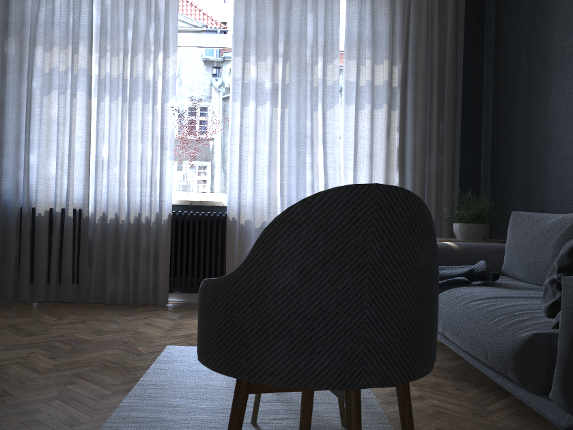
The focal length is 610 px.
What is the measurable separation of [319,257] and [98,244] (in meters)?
3.76

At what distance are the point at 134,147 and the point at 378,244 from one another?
3.72 metres

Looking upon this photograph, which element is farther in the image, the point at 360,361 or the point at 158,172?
the point at 158,172

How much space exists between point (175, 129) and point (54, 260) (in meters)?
1.46

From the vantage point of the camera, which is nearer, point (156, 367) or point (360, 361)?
point (360, 361)

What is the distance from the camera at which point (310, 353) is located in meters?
1.33

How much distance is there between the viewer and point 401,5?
4.80 meters

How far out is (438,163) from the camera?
4752mm

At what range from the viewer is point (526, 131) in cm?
413

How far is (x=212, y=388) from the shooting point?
8.30 feet

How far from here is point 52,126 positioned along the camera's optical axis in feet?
15.7

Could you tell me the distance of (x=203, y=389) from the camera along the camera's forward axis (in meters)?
2.52

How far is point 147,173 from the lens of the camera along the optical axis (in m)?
4.74

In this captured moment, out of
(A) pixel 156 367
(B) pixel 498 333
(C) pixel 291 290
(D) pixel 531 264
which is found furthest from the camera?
(D) pixel 531 264

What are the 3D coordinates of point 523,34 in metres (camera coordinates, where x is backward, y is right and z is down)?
(-4.23, 1.64, -1.25)

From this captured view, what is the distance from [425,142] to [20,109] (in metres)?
3.20

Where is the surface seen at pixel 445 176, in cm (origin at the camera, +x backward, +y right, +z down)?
(-476, 125, -30)

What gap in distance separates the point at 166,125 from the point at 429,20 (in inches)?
87.7

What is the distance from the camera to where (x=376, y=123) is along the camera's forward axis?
4754 mm

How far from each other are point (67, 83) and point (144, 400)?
324 centimetres

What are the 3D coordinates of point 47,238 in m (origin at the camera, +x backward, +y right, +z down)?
(-4.76, -1.89, 0.18)

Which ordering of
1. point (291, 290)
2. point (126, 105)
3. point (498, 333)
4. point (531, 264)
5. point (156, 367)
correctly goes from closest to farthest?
1. point (291, 290)
2. point (498, 333)
3. point (156, 367)
4. point (531, 264)
5. point (126, 105)

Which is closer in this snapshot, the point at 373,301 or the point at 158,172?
the point at 373,301
